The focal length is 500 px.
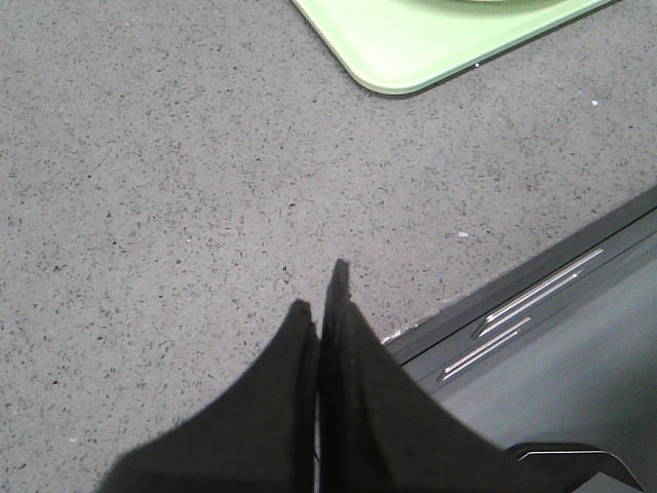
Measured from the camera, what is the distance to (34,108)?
340 millimetres

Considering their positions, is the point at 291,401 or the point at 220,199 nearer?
the point at 291,401

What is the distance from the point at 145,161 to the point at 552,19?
0.297 meters

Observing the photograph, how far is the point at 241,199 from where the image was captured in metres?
0.302

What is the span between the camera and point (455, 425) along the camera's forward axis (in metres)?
0.071

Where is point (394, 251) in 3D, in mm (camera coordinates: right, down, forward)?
(37, 15, 284)

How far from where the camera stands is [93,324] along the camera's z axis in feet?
0.876

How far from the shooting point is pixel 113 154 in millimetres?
320

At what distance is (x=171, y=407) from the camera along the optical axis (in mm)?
246

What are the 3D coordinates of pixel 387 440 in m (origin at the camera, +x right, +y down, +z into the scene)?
(0.008, 0.028, 0.066)

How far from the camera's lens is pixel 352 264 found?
0.280 m

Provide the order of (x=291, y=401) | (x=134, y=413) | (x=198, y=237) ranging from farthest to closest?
(x=198, y=237), (x=134, y=413), (x=291, y=401)

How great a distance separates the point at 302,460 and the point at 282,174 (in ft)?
0.831

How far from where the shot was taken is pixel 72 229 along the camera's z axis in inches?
11.60

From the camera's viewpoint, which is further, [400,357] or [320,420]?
[400,357]

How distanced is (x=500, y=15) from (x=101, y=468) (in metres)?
0.374

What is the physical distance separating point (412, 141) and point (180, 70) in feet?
0.556

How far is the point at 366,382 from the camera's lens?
0.081m

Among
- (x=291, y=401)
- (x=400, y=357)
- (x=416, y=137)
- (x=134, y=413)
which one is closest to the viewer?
(x=291, y=401)

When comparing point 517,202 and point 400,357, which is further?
point 517,202

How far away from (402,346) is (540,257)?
0.314 feet

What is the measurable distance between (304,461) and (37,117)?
0.343m

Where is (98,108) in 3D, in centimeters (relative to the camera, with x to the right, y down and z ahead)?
(-15.4, -7.7, 33.9)
